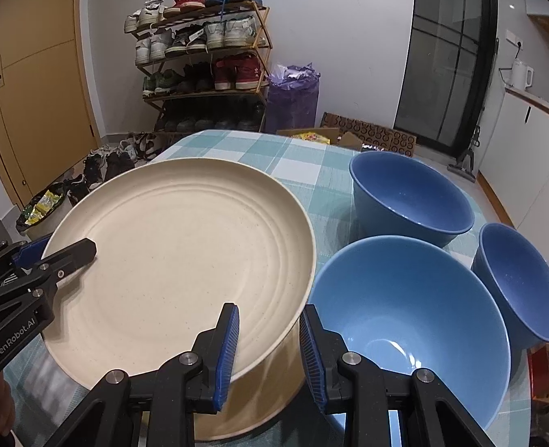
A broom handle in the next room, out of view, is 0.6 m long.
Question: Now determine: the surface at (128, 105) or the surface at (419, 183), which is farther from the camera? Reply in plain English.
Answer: Comparing the surface at (419, 183) and the surface at (128, 105), the more distant object is the surface at (128, 105).

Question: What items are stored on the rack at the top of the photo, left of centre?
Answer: Shoes

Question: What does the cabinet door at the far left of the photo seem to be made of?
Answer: Wood

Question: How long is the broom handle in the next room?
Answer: 0.6 m

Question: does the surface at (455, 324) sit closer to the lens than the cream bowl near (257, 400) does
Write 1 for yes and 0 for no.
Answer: 0

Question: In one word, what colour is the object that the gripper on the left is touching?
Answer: Cream

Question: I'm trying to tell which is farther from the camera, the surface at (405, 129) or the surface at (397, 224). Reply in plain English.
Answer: Comparing the surface at (405, 129) with the surface at (397, 224), the object at greater depth is the surface at (405, 129).

